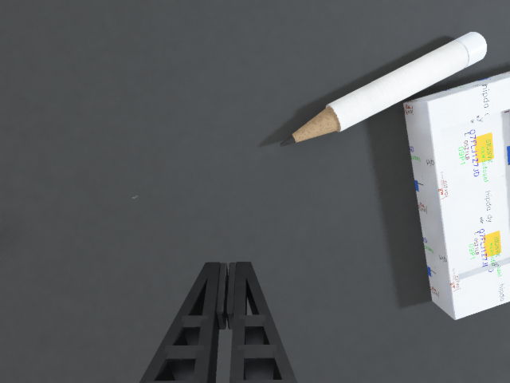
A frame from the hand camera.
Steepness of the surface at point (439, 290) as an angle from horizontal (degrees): 90
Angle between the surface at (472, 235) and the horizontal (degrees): 0
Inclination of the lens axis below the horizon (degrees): 74
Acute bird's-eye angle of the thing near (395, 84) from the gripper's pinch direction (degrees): 25
